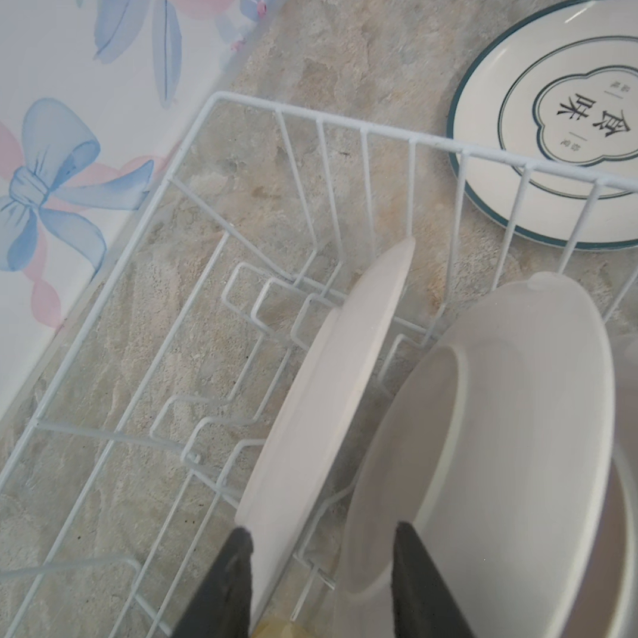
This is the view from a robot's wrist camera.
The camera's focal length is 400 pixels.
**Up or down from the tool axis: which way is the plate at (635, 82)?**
It's up.

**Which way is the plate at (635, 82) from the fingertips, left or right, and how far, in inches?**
From here, 8.3 inches to the right.

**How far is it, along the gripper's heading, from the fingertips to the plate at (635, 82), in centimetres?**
Around 23.2 centimetres to go.

